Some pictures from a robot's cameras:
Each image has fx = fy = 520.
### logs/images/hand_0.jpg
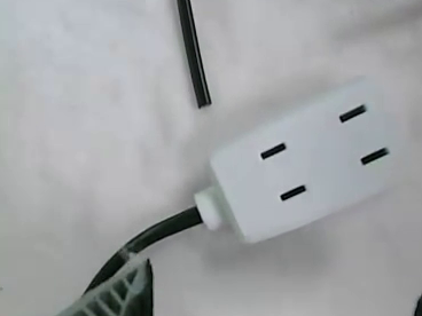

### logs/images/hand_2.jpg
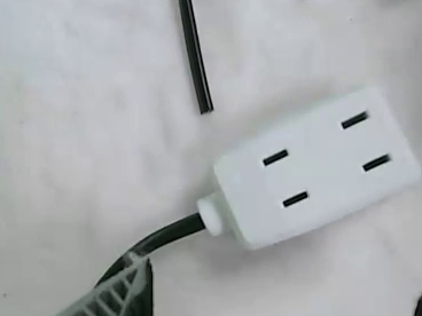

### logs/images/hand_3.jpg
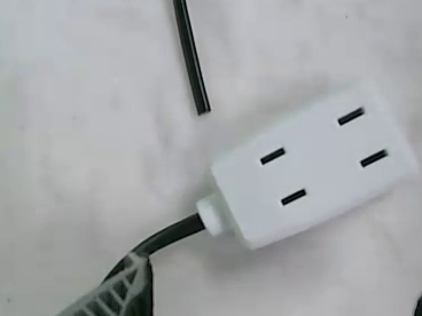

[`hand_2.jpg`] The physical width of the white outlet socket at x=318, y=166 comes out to 2.9 cm.
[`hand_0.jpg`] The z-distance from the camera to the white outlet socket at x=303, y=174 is 12.9 cm.
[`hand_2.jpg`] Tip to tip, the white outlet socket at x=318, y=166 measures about 5.5 cm.
